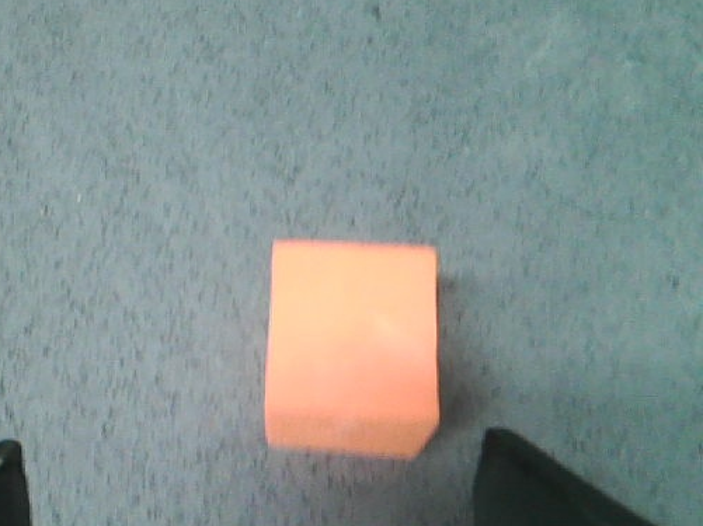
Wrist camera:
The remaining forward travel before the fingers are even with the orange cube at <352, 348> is 11.7 centimeters.
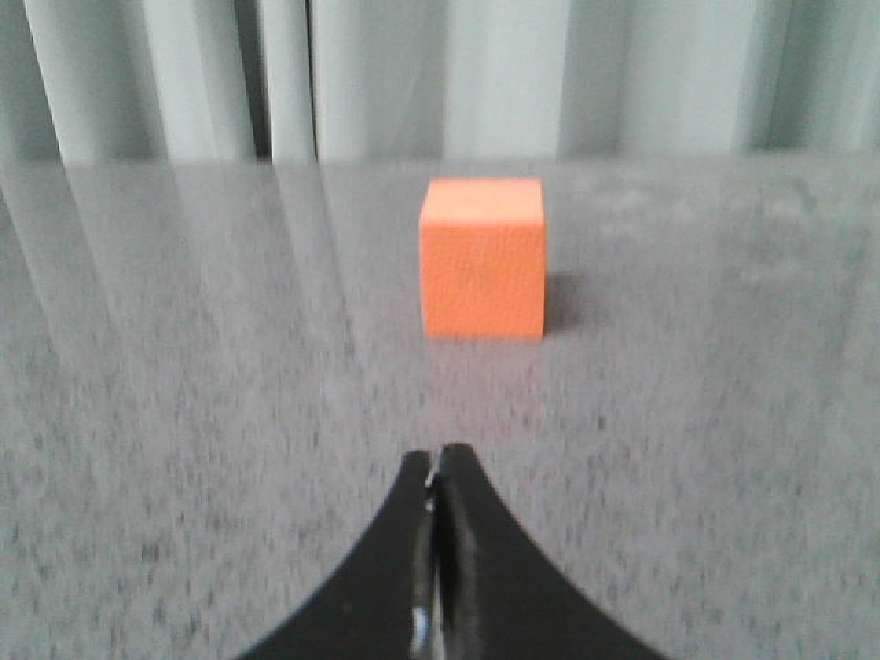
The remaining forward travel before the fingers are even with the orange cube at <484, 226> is 20.4 centimeters.
